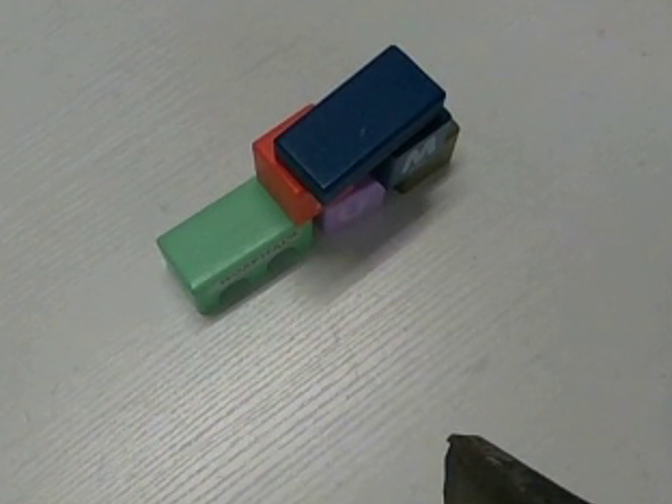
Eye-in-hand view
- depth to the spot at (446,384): 35.9 cm
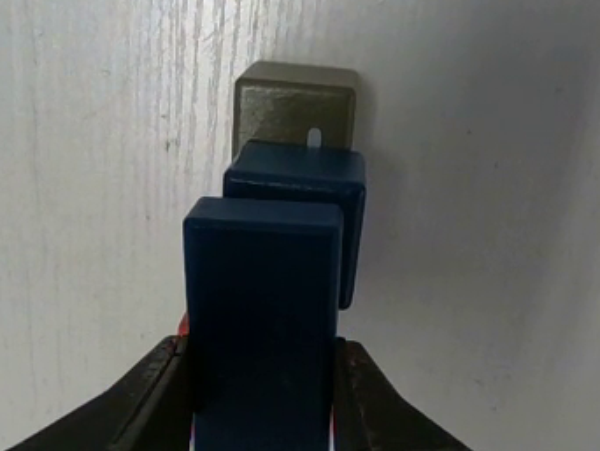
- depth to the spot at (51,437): 8.9 cm
